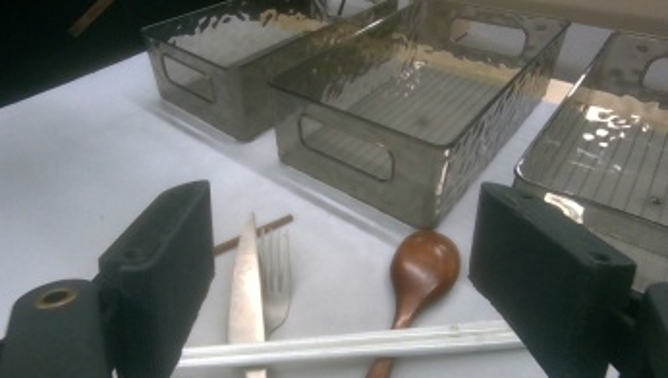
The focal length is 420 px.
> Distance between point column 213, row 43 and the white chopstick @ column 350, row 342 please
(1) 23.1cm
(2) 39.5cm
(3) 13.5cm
2
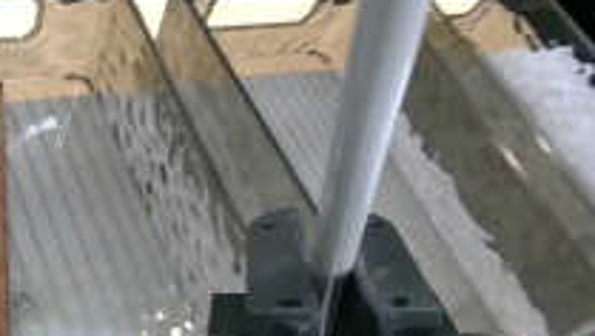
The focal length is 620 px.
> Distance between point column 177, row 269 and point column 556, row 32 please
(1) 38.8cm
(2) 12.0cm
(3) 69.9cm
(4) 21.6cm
1
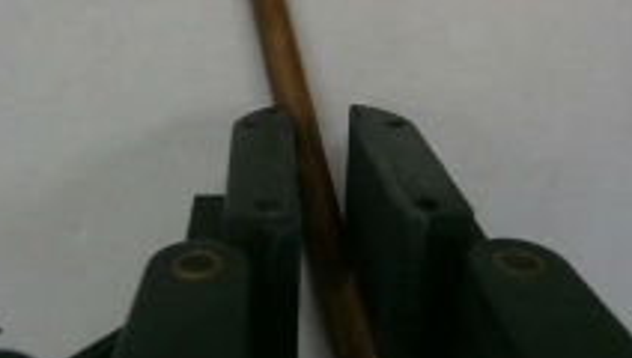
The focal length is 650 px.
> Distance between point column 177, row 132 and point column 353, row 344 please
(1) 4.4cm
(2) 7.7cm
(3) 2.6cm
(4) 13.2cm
1
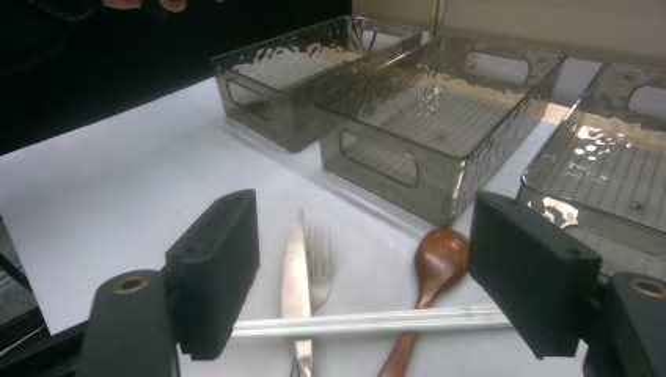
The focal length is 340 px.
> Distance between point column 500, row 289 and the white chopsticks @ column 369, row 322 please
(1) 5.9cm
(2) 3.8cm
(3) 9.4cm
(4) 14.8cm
4
